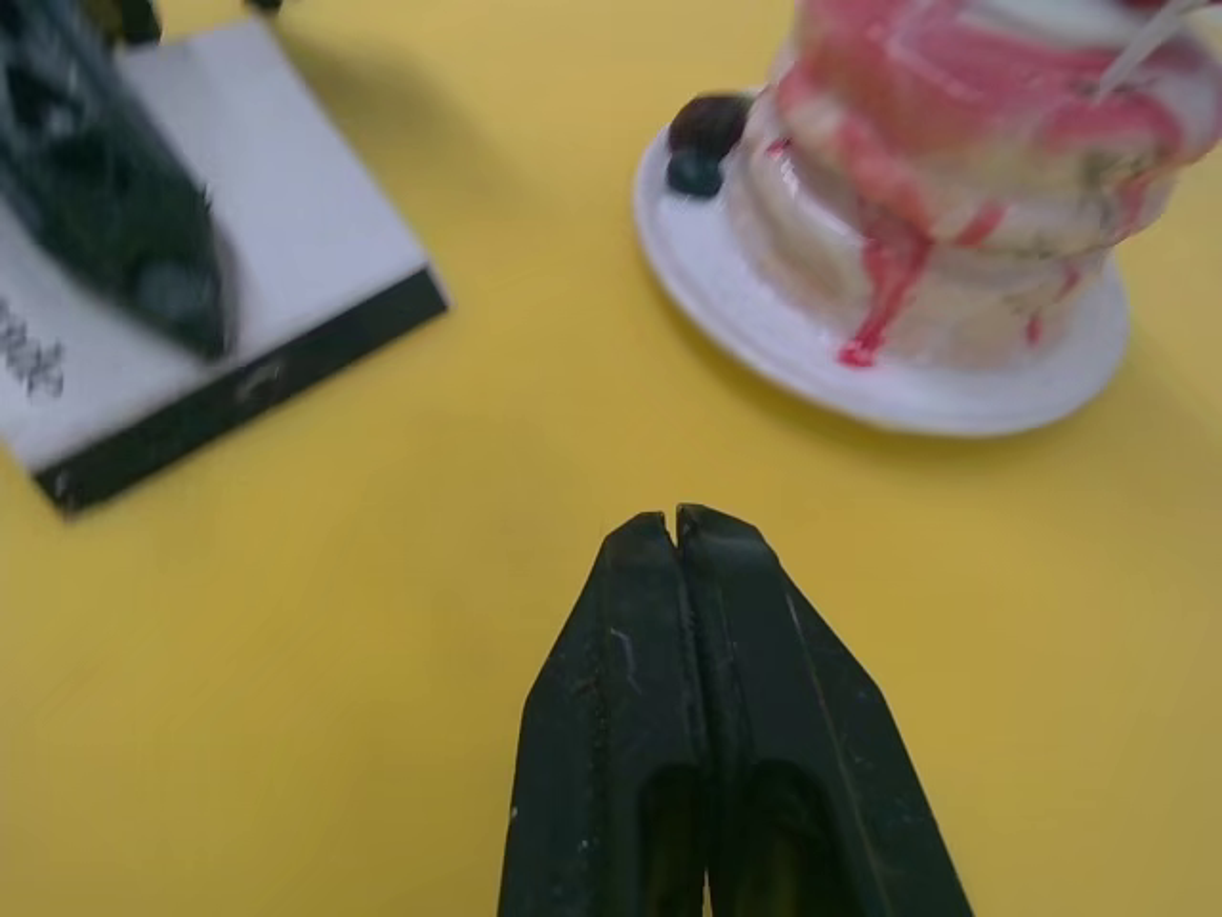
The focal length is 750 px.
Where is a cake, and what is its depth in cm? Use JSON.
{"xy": [936, 180], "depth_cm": 12.7}
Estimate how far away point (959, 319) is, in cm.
14.3
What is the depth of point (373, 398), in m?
0.139
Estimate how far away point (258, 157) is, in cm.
14.6
